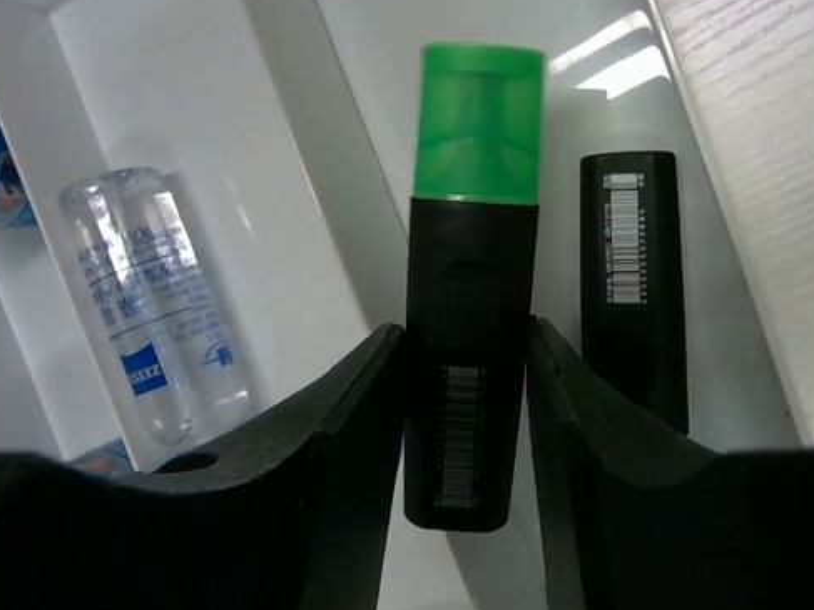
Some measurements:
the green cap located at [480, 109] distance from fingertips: 2.0 in
